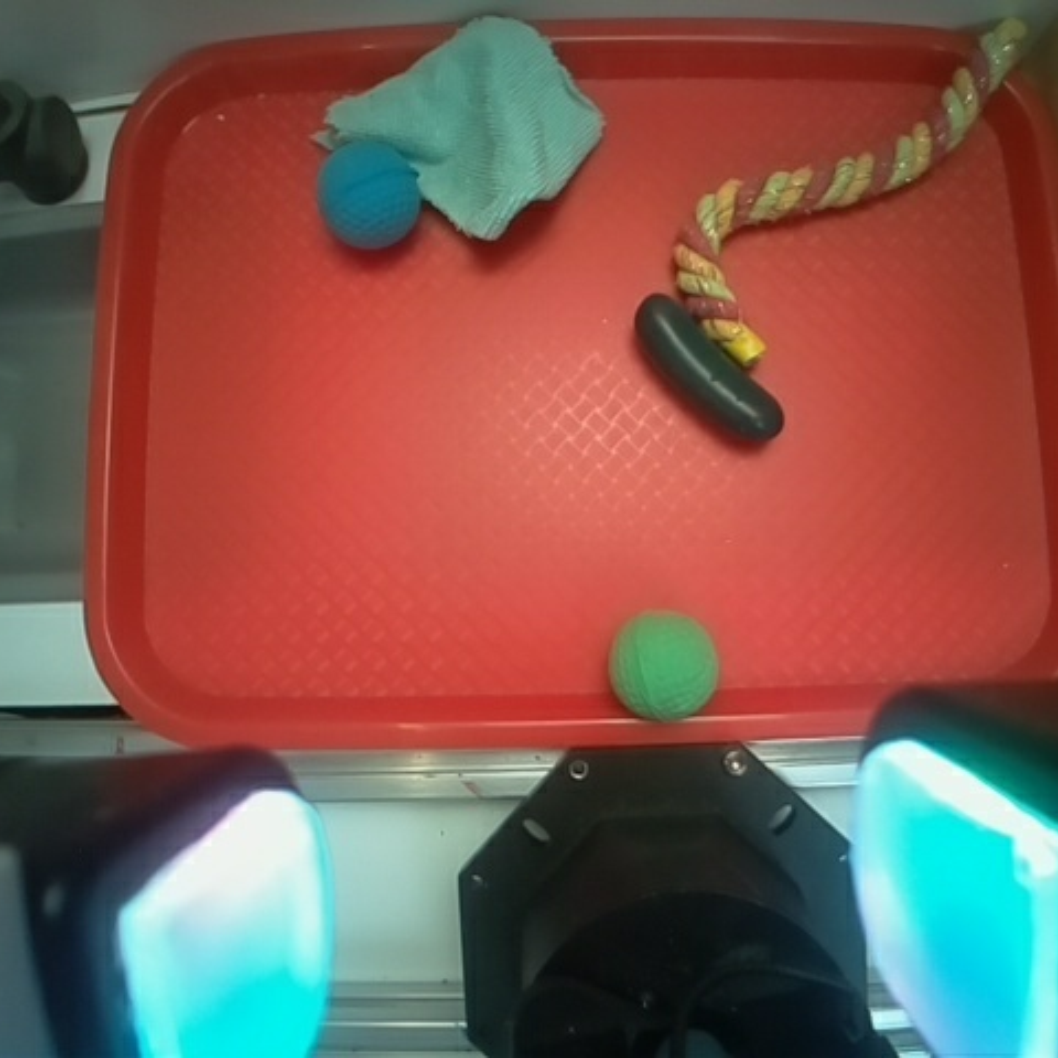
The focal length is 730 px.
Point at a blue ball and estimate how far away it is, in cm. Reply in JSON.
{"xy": [366, 192], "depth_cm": 26.4}
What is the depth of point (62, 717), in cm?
28.4
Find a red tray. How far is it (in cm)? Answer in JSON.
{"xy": [373, 554], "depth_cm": 28.8}
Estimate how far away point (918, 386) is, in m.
0.30
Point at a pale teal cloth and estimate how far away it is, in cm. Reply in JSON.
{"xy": [483, 122], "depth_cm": 27.8}
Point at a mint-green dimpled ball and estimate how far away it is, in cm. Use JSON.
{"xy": [662, 664], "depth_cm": 25.2}
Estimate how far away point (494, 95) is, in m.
0.27
